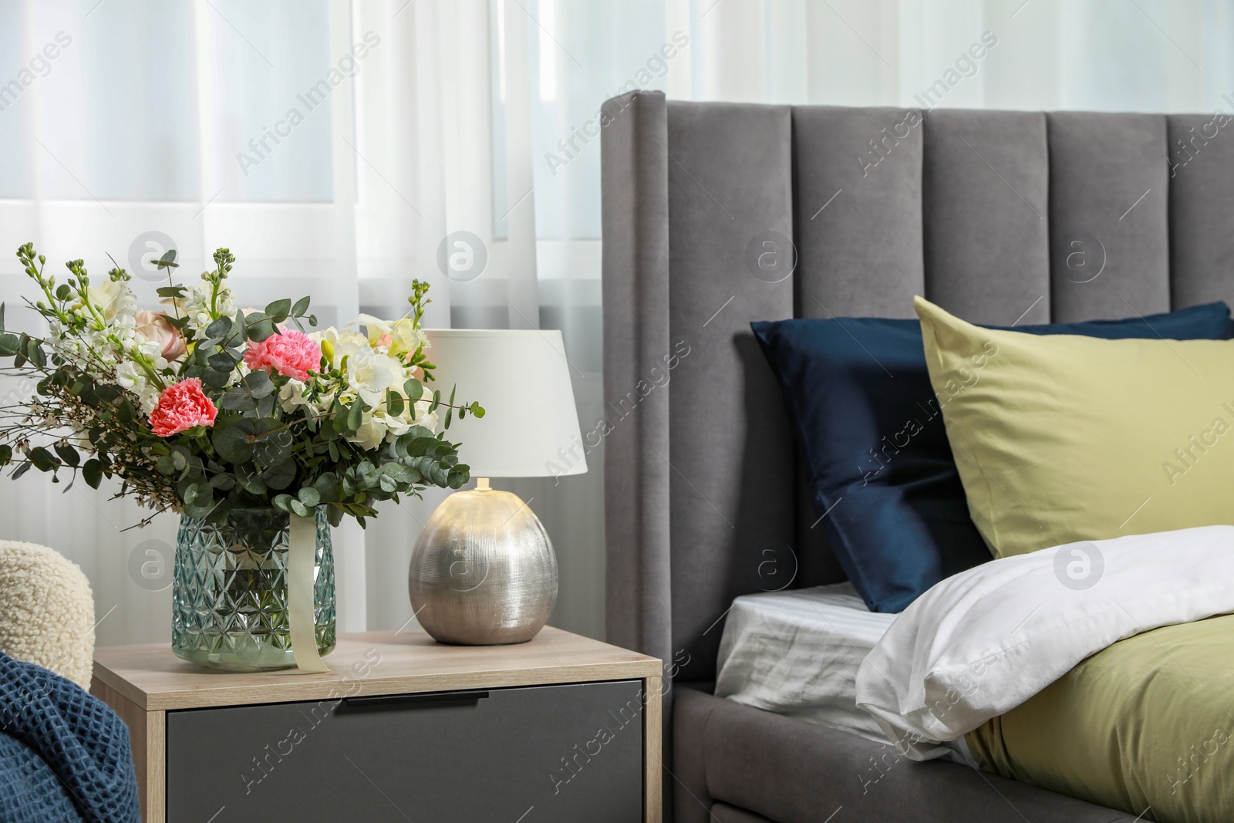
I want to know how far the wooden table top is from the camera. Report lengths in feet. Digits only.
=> 5.0
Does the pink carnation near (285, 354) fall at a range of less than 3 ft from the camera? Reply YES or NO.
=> NO
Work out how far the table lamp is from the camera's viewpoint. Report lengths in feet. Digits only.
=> 5.5
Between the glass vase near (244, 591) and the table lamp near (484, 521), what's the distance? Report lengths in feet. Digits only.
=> 0.8
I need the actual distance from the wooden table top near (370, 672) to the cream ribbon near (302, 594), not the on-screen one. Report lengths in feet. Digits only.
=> 0.3
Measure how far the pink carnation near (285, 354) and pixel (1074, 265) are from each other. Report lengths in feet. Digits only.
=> 3.3
